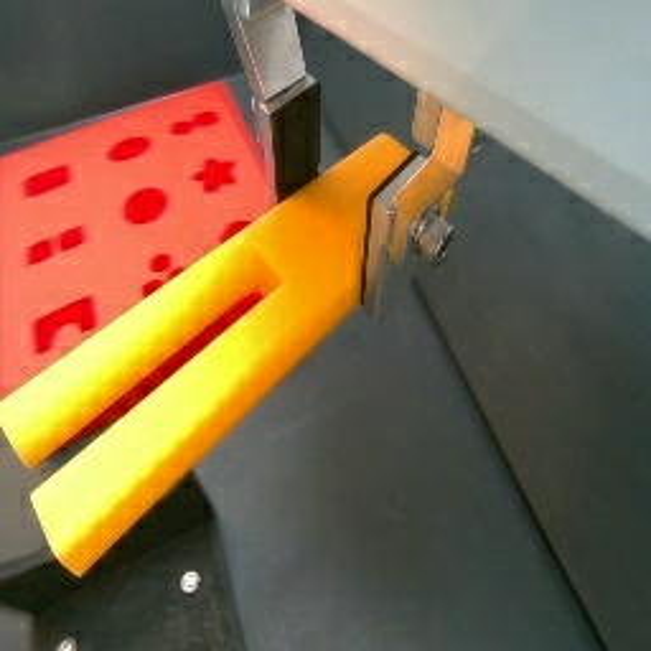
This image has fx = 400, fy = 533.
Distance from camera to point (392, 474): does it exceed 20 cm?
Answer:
Yes
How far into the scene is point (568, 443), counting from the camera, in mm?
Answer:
I'd say 263 mm.
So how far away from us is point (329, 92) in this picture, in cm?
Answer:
About 48.1 cm from the camera.
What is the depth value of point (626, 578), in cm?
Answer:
Looks like 23.5 cm.
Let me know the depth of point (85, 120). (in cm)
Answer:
Somewhere near 48.1 cm.
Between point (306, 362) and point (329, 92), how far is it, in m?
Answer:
Estimated: 0.279 m.
